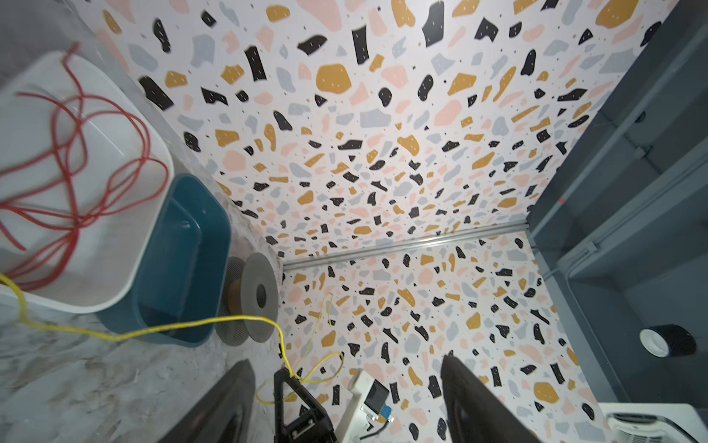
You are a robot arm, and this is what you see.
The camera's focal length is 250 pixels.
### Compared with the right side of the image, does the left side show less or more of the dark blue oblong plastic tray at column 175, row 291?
more

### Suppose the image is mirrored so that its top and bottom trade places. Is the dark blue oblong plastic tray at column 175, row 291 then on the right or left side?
left

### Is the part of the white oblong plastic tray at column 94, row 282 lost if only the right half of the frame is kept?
yes

